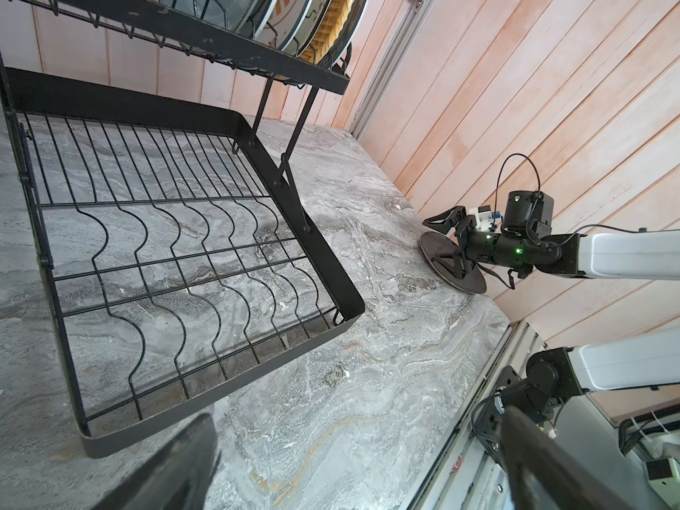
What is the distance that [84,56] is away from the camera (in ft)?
1.556

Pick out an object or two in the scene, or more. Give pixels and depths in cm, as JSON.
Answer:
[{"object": "black plate", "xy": [434, 247], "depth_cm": 68.7}]

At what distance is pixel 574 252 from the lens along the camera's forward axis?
39.8 cm

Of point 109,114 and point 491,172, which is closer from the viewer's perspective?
point 109,114

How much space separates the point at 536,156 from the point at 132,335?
811 millimetres

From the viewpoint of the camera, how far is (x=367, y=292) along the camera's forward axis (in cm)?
50.2

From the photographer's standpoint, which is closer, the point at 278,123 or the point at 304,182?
the point at 304,182

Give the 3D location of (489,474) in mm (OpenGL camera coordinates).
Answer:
(218, -296, -392)

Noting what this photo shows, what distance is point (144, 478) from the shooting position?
2.71 inches

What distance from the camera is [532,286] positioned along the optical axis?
701 mm

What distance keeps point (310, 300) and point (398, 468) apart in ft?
0.763

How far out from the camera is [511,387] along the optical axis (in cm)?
45.6

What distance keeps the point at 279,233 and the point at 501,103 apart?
0.612m

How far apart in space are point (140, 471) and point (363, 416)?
13.11 inches

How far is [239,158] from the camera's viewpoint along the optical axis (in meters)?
0.559

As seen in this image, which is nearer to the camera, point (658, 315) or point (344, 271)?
point (344, 271)

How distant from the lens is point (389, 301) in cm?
51.7

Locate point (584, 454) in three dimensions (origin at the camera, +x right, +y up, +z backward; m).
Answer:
(0.465, -0.355, -0.504)
